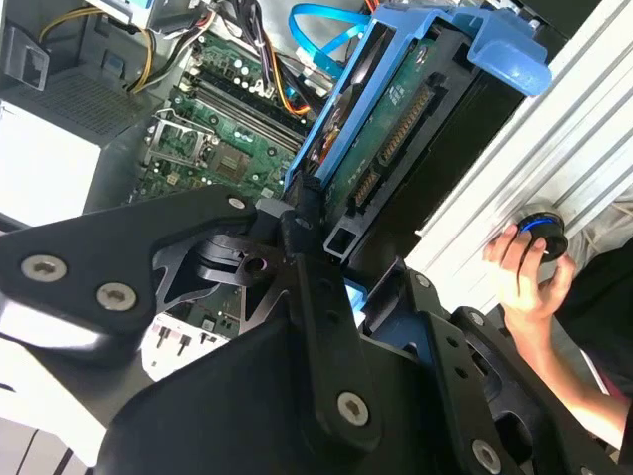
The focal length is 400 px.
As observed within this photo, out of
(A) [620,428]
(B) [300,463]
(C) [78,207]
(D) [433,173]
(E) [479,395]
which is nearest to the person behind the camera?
(B) [300,463]

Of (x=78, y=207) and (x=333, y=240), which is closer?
(x=333, y=240)

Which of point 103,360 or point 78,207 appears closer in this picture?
point 103,360

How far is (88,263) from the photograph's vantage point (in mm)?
69

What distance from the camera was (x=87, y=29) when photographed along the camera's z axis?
1.352 feet

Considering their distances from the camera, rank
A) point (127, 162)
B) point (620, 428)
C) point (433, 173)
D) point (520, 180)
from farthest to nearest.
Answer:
point (620, 428), point (520, 180), point (127, 162), point (433, 173)

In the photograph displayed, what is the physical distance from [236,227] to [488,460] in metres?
0.077

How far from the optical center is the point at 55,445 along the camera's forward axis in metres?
1.232

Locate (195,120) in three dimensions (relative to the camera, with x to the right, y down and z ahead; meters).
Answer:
(-0.138, -0.134, 0.450)

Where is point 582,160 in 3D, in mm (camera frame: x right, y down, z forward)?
(326, -95, 482)

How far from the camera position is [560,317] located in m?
0.855

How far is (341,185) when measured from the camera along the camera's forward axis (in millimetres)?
137

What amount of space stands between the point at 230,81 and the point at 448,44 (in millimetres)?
362

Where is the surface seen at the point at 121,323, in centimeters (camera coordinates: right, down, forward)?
(-3.1, 1.4, 6.3)

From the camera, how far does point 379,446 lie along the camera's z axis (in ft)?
0.217

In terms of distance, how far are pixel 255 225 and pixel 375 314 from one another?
0.048 metres

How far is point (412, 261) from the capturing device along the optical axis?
56.9 cm

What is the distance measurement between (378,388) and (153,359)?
0.714m

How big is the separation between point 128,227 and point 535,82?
10.0cm

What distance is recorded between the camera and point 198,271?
0.106 metres

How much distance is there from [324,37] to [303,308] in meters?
0.400

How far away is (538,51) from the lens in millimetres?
95

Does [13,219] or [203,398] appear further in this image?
[13,219]
